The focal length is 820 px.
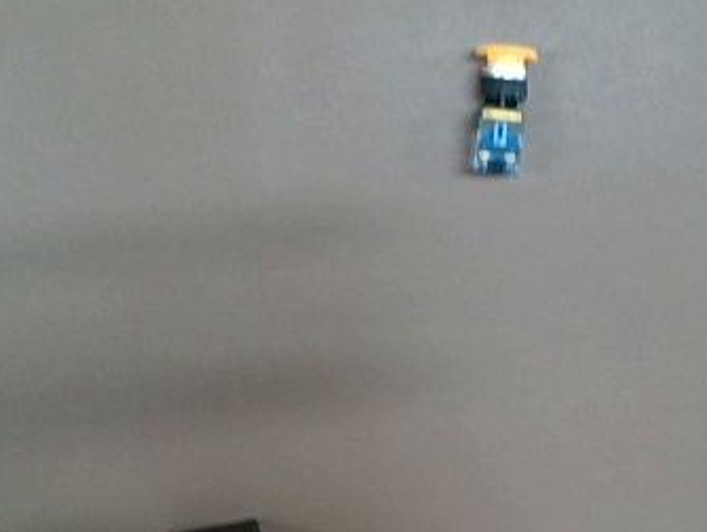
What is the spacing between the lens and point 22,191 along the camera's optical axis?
56.7 cm

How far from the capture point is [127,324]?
577mm

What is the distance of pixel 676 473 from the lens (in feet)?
1.86

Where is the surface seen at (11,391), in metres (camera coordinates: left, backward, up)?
(0.238, -0.590, -0.089)

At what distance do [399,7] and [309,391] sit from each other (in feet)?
0.86

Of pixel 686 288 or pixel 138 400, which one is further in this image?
pixel 138 400

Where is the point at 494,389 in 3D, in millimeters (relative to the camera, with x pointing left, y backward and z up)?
(-100, -567, -87)

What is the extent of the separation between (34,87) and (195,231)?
0.13 m

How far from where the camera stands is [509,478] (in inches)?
22.70

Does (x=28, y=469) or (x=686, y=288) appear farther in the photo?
(x=28, y=469)

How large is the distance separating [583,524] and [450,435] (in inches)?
4.82

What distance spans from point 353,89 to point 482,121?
0.287 ft

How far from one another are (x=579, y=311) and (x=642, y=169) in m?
0.10

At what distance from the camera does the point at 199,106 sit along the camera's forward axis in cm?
54.9

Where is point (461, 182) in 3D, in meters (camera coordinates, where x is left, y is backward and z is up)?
(-0.072, -0.546, 0.055)

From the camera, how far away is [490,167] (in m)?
0.53

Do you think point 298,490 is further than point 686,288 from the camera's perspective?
Yes

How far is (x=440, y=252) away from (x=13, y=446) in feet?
1.09

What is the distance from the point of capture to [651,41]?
0.52 m

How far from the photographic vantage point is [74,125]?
1.827ft

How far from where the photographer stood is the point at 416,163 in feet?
1.79
